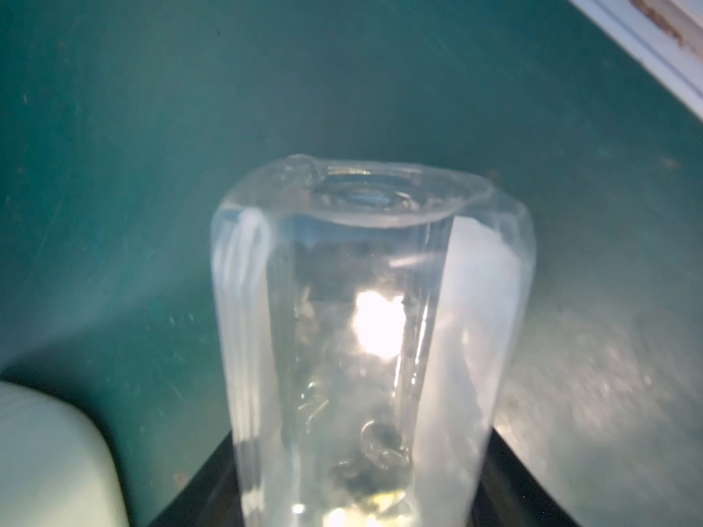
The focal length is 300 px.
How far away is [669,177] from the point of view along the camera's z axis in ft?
0.272

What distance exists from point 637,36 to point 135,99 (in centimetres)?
19.6

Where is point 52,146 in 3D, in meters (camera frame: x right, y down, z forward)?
(-0.173, -0.064, 0.168)

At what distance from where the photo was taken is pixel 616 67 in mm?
81

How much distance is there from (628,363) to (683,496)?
0.047m

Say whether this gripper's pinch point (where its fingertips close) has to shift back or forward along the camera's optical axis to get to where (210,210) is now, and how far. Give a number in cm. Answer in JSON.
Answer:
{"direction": "forward", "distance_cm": 4.4}

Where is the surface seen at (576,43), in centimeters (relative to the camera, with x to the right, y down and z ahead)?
(6.6, -6.1, 8.2)

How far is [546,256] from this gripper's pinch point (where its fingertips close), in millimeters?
81

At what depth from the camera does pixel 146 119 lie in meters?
0.141

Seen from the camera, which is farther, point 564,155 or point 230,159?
point 230,159

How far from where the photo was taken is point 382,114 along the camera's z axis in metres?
0.105

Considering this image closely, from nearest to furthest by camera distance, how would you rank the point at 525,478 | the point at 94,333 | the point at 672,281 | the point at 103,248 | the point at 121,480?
the point at 525,478 → the point at 672,281 → the point at 103,248 → the point at 94,333 → the point at 121,480

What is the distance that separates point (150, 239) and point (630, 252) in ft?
0.680

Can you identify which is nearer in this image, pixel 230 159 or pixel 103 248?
pixel 230 159

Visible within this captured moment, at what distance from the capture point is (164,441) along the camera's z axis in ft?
0.652

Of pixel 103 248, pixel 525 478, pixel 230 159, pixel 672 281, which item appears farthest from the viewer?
pixel 103 248

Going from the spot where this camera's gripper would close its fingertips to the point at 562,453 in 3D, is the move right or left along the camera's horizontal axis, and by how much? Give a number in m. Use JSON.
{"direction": "right", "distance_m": 0.078}

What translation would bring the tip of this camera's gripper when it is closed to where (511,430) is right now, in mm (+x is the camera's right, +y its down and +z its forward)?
(62, 15, 20)

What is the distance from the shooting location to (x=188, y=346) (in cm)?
16.9

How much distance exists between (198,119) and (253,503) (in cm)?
13.6

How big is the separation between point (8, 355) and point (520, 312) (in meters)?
0.368

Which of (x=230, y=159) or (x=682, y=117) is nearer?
(x=682, y=117)

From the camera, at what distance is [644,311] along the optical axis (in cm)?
9.3

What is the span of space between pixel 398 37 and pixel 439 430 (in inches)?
4.79

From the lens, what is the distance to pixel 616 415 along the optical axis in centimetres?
10.3

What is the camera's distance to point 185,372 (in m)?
0.176

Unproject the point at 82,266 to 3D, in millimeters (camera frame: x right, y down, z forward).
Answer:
(-167, 1, 185)
